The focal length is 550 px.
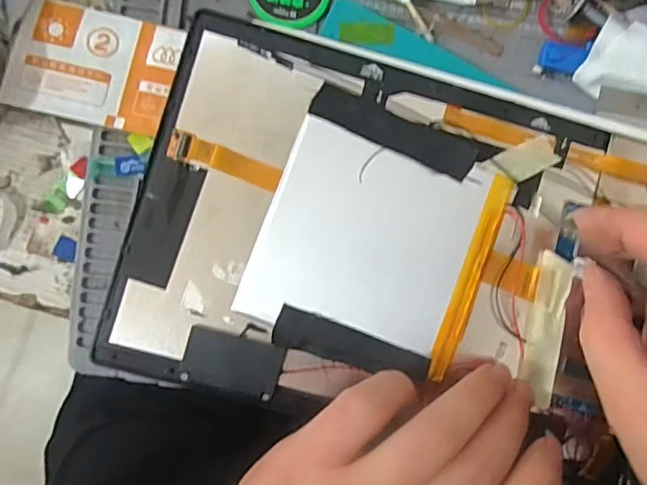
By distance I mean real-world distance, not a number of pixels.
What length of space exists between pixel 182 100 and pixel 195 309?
0.297 ft

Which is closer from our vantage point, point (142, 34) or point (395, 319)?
point (395, 319)

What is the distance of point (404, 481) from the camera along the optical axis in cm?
17.9

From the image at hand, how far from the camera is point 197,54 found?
253mm

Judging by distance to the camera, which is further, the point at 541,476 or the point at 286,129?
the point at 286,129

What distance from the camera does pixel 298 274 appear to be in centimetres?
24.2

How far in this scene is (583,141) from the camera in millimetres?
237

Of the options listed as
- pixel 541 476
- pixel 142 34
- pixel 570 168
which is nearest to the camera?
pixel 541 476

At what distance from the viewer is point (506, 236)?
238 mm

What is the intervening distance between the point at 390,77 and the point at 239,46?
6.7 cm

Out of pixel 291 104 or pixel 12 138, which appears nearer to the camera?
pixel 291 104

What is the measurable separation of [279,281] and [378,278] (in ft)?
0.139

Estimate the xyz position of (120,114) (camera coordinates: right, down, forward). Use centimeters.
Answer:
(-8.7, -5.6, 26.2)

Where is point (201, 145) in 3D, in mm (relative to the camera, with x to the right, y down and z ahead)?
(-51, -42, 249)

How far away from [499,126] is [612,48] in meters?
0.072

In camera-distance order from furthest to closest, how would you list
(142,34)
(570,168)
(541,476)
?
(142,34)
(570,168)
(541,476)

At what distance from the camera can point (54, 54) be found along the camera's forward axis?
266 mm

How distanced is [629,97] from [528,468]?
0.180 m

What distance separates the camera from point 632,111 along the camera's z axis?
0.249 meters

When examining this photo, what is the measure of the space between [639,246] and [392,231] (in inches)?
4.02

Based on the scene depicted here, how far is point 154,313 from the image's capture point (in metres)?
0.246

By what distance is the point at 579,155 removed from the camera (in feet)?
0.772

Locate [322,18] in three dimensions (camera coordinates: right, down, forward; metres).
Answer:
(0.001, -0.105, 0.263)
